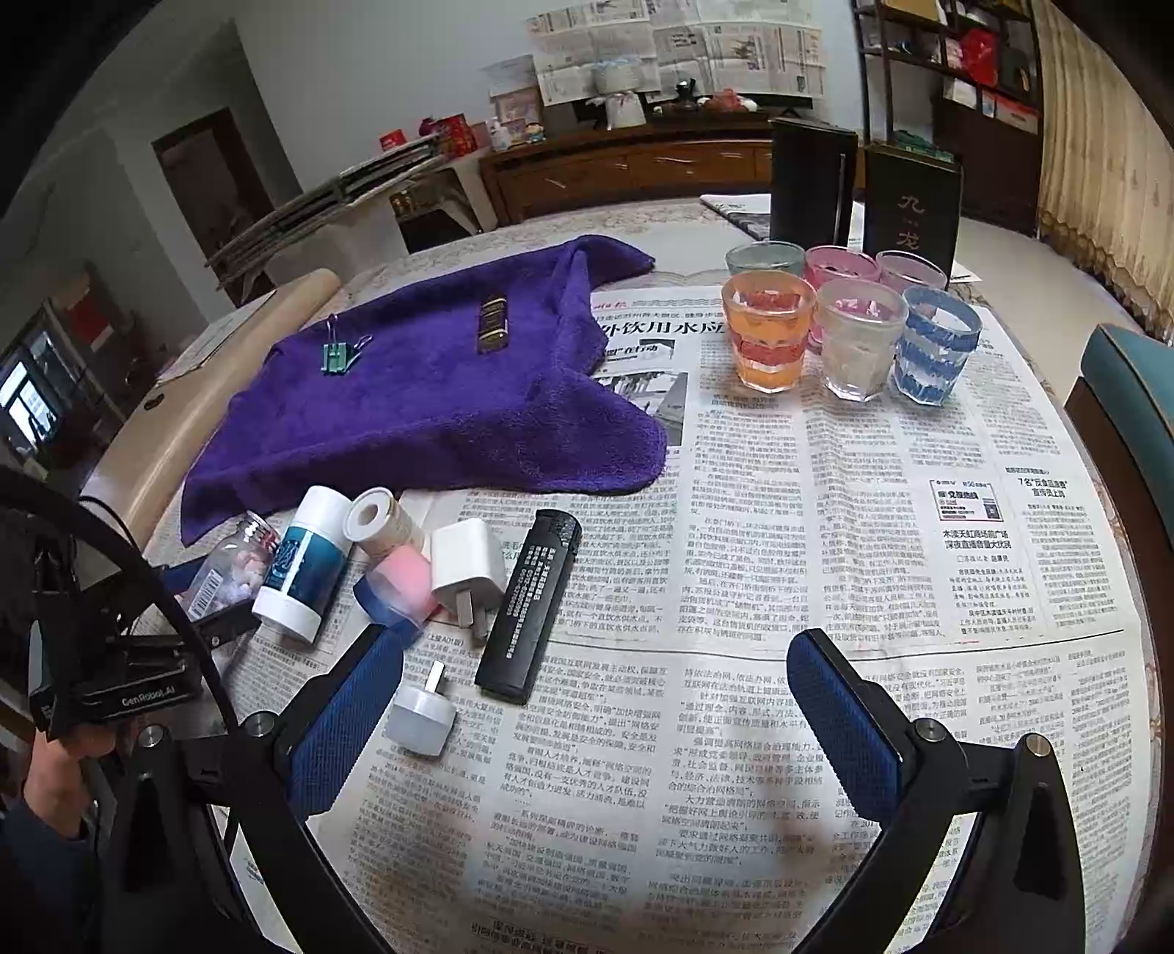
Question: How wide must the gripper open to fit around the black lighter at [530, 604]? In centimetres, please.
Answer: Something like 2.2 centimetres.

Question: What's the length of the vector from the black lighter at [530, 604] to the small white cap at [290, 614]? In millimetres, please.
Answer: Best guess: 115 millimetres.

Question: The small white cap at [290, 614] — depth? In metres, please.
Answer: That's 0.167 metres.

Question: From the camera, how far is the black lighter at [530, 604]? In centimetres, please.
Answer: It's roughly 16.7 centimetres from the lens.

